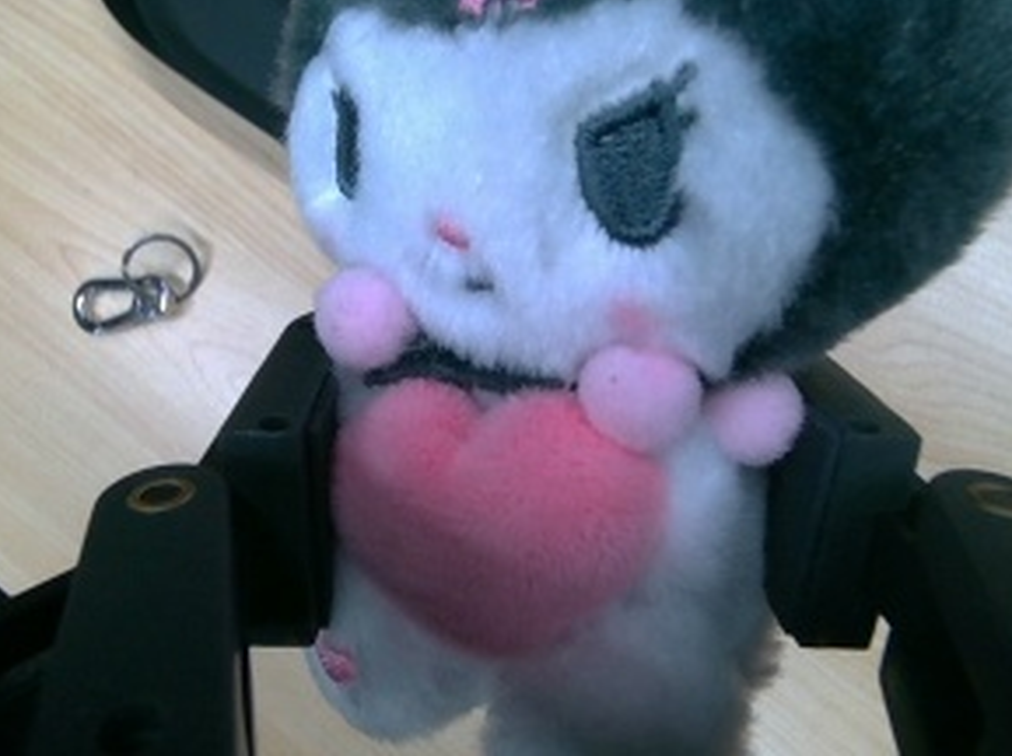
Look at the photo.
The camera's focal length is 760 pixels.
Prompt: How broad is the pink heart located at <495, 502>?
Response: 3.1 cm

